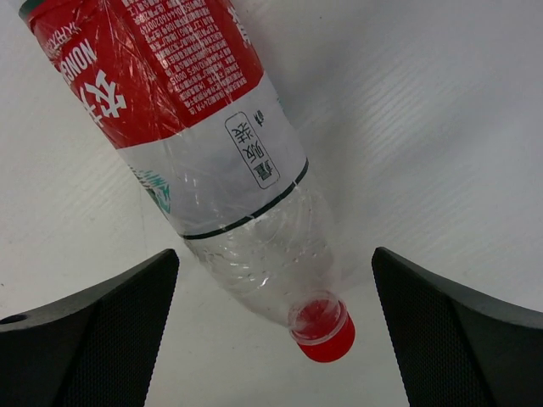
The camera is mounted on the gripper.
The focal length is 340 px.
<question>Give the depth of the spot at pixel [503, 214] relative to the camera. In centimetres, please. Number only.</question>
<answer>18.2</answer>
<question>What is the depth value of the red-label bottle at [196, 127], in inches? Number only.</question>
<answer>4.0</answer>
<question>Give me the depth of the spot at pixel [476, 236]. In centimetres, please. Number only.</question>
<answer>18.8</answer>
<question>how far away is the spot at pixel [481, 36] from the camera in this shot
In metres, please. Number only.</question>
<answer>0.142</answer>
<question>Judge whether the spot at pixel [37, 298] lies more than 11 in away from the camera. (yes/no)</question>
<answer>no</answer>
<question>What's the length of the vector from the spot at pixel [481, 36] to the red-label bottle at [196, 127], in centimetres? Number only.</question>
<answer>12.9</answer>
